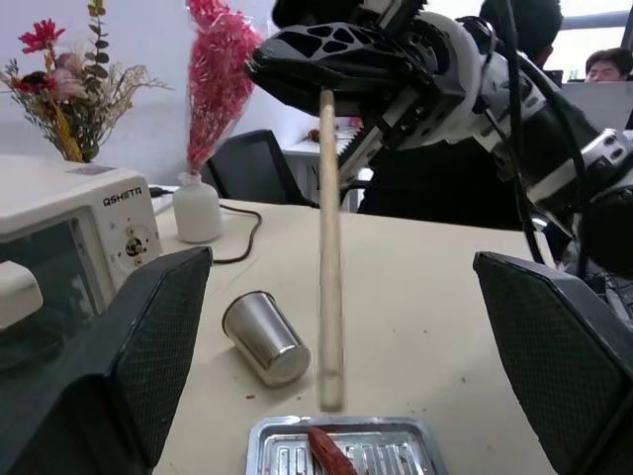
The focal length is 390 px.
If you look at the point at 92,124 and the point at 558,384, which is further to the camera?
the point at 92,124

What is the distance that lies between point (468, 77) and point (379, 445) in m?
0.262

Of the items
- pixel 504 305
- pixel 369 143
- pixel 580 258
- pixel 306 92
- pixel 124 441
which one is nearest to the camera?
pixel 124 441

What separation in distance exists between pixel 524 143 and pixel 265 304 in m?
0.261

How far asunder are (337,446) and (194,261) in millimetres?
253

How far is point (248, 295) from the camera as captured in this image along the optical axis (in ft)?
1.297

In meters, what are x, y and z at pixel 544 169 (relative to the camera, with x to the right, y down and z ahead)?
(0.163, -0.050, 0.266)

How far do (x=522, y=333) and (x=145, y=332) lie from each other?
0.240 feet

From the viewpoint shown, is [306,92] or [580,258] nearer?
[306,92]

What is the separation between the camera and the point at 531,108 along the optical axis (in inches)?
9.42

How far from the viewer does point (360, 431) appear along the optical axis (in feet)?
1.005

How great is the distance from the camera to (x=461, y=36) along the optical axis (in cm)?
19.0

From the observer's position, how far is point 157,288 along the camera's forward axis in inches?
2.81

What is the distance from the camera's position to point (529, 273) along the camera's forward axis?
0.080 metres

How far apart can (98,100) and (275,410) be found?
61.9 cm

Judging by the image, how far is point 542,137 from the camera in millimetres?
255

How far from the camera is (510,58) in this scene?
8.12 inches

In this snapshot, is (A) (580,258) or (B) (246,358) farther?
(B) (246,358)

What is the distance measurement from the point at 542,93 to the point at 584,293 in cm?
21.5

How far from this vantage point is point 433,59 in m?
0.193

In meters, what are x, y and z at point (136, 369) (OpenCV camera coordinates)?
(-0.027, 0.021, 0.062)

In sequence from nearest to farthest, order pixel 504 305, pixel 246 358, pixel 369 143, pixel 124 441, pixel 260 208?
pixel 124 441 < pixel 504 305 < pixel 369 143 < pixel 246 358 < pixel 260 208

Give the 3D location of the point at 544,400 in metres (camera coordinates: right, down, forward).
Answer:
(0.044, 0.030, 0.072)
